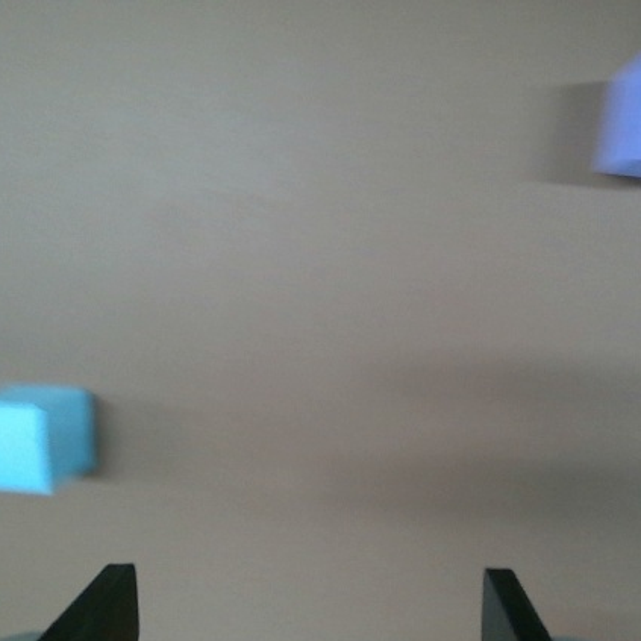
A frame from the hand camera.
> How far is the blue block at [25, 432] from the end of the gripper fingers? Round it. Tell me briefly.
I estimate 0.32 m.
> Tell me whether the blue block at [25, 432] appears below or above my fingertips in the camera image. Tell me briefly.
The blue block at [25, 432] appears above the fingertips in the camera image.
